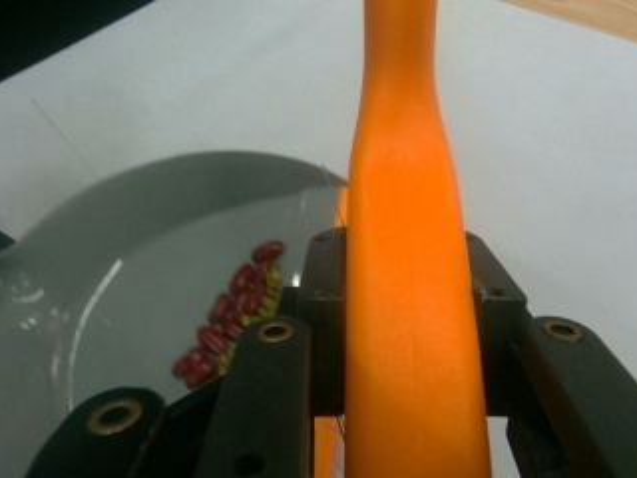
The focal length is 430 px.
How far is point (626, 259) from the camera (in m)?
0.19
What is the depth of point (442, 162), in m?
0.09
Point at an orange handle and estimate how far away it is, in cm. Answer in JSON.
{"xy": [415, 383], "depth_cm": 7.0}
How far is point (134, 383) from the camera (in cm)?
19.1
